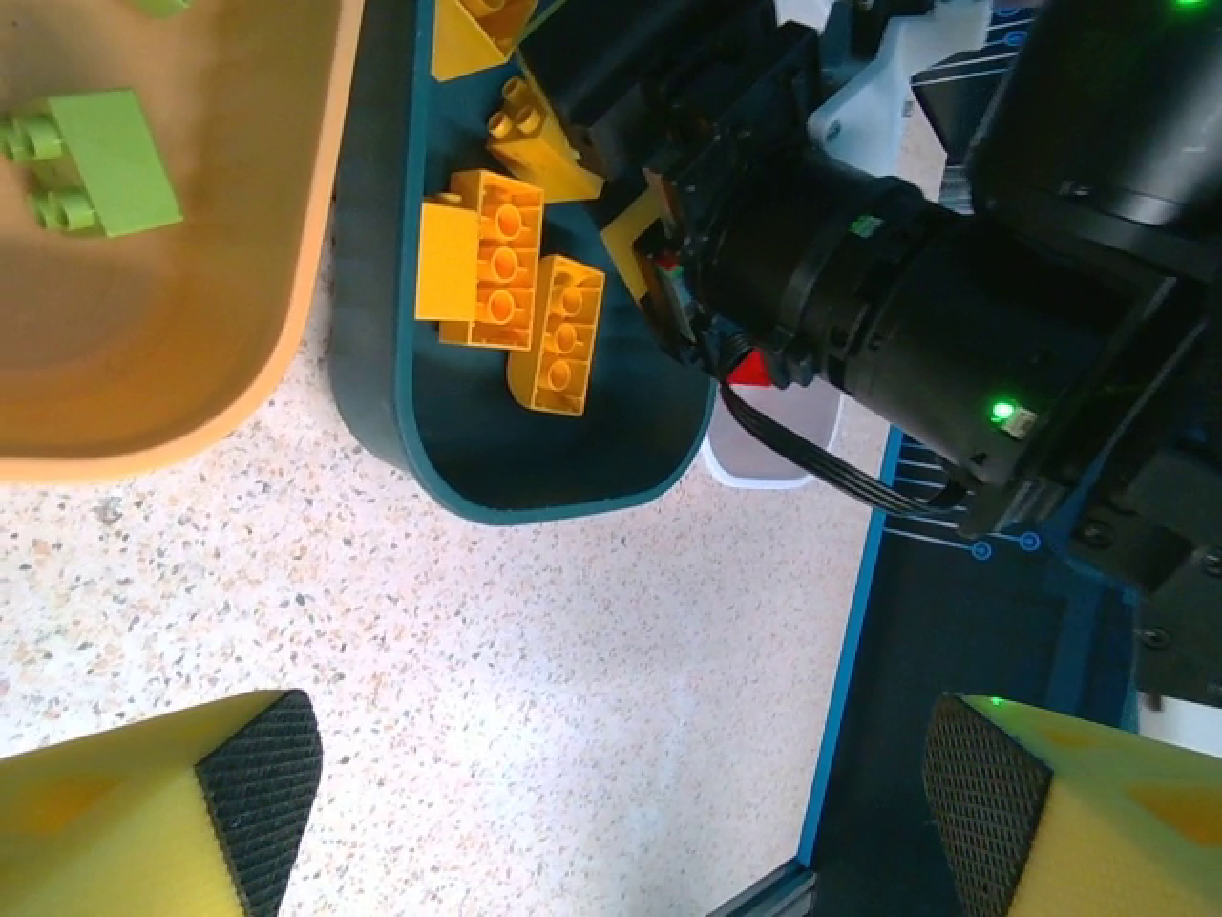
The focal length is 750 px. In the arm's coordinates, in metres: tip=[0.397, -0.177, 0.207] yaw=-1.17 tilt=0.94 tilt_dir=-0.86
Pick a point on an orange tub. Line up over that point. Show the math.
Orange tub: pixel (146, 342)
Going straight down, the gripper lands at: (83, 485)
Offset right in the picture ≈ 0.017 m
Offset up in the picture ≈ 0.040 m
Picture right, in the arm's axes = (cos(yaw), sin(yaw)) = (cos(-1.17), sin(-1.17)) = (0.390, -0.921)
Picture up, in the arm's axes = (-sin(yaw), cos(yaw)) = (0.921, 0.390)
Move = offset right × picture right + offset up × picture up = 0.017 × (0.390, -0.921) + 0.040 × (0.921, 0.390) = (0.043, 0.000) m
Target = tip + move = (0.397, -0.177) + (0.043, 0.000) = (0.440, -0.177) m
Length of the move = √(0.043² + 0.000²) = 0.043 m
Lined up before the move (within 0.02 m)? 0.043 ≥ 0.02, so no
